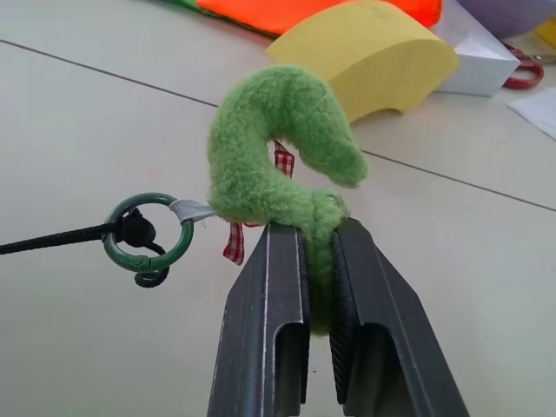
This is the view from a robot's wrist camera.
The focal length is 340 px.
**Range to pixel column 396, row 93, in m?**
roughly 0.253m

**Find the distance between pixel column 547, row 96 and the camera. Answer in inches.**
roughly 13.8in

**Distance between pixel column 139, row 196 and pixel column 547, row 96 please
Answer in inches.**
roughly 16.5in

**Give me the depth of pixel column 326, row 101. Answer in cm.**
roughly 9.7cm

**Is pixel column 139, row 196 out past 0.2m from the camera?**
no

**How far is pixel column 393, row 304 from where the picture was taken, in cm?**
roughly 6.4cm

